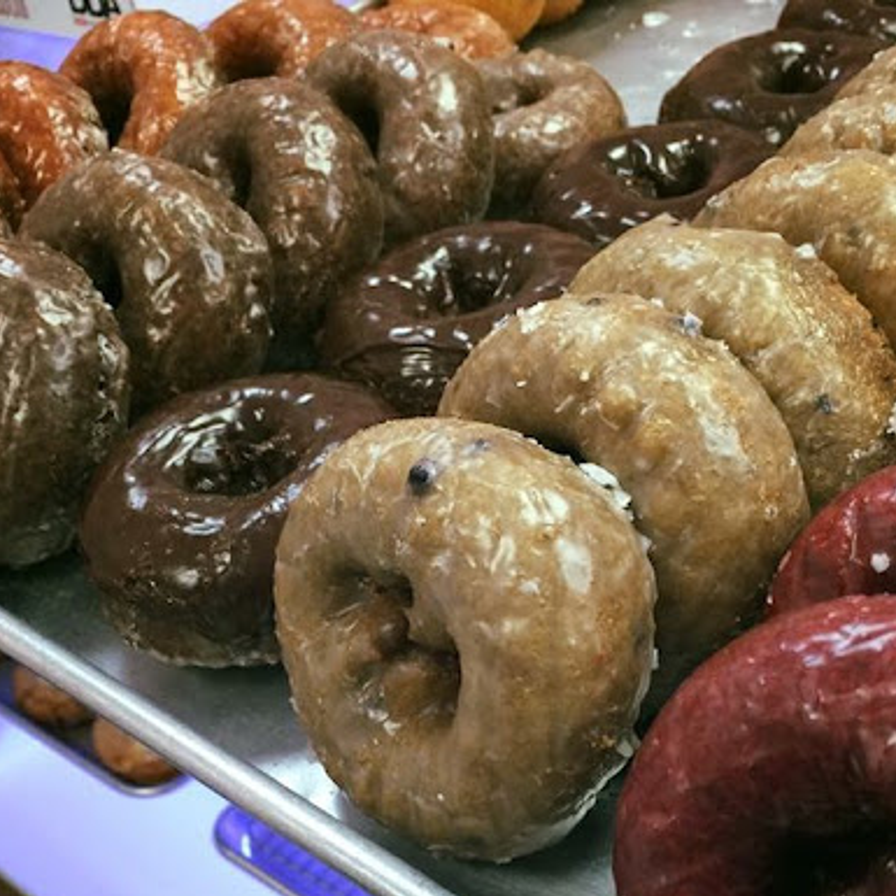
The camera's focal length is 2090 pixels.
(1) How far back from the lens is the donut at 466,631? Use a full sentence.
Solution: The distance from the camera to the donut at 466,631 is 43.9 cm.
(2) how far away is the spot at pixel 150,869 from the camera in this shot
Use a full sentence.
Solution: Measured from the camera, the spot at pixel 150,869 is 67.0 cm away.
(3) Find the distance between the donut at 466,631 and the spot at pixel 280,403. Use a full sentence.
Solution: The real-world distance between the donut at 466,631 and the spot at pixel 280,403 is approximately 12.8 cm.
